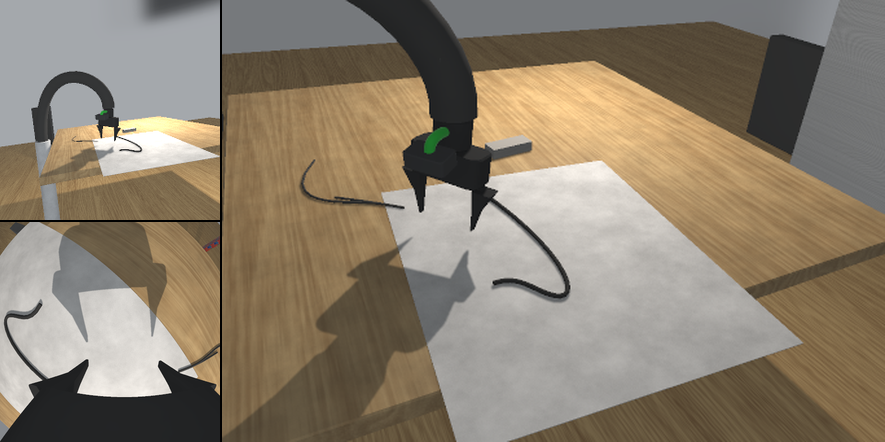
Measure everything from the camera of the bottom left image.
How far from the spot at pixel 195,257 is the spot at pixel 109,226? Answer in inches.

Roughly 6.8 inches in a straight line.

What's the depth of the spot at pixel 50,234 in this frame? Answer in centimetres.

Roughly 11.7 centimetres.

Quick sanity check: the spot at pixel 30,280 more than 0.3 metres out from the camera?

no

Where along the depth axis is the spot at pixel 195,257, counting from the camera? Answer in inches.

I'd say 5.0 inches.

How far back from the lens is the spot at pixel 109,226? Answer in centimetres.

The camera is 12.0 centimetres from the spot at pixel 109,226.

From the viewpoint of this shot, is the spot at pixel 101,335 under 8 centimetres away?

no

